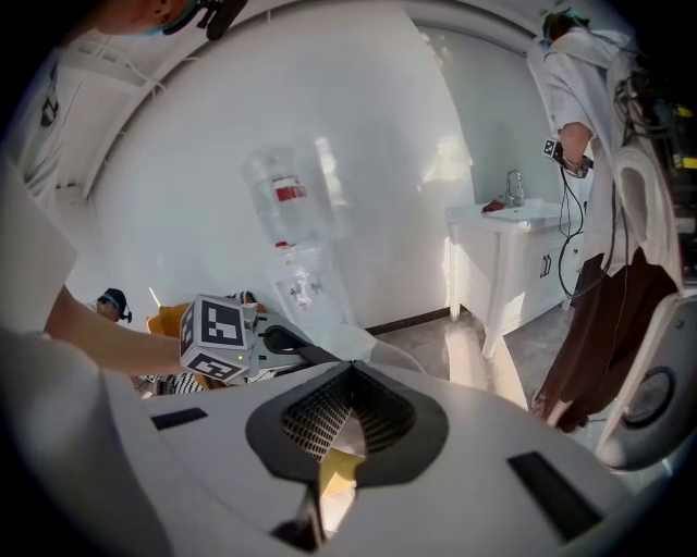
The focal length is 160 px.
- which one closer to camera, pixel (242, 359) or pixel (486, 346)?
1: pixel (242, 359) 2: pixel (486, 346)
- 1
- Okay, pixel (308, 306) versus pixel (206, 295): which one's closer to the camera?
1: pixel (206, 295) 2: pixel (308, 306)
- 1
- camera to pixel (215, 275) distance pls
1: 677 millimetres 2: 1007 millimetres 3: 1497 millimetres
- 2
- depth of pixel (375, 282)
1: 2152 millimetres 2: 1056 millimetres
- 2
- What's the range from the camera to pixel (431, 209)?
1: 1767 millimetres 2: 887 millimetres
- 2
- Pixel (308, 306) to pixel (206, 295), how far?
1: 363 millimetres 2: 647 millimetres
- 2
